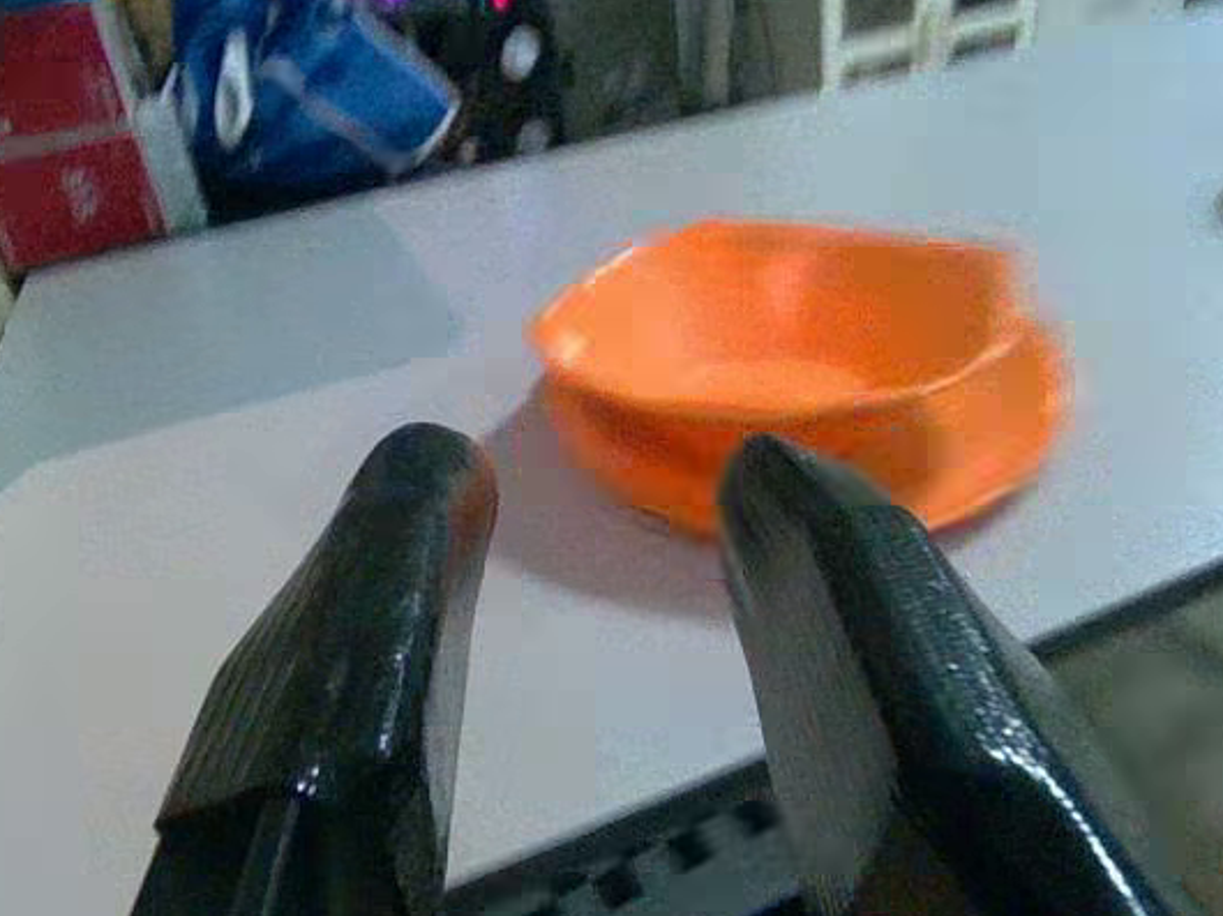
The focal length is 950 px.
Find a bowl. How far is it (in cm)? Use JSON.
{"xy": [755, 324], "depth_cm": 42.9}
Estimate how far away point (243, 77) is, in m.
0.862
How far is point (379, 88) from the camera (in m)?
0.927
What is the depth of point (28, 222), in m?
0.809
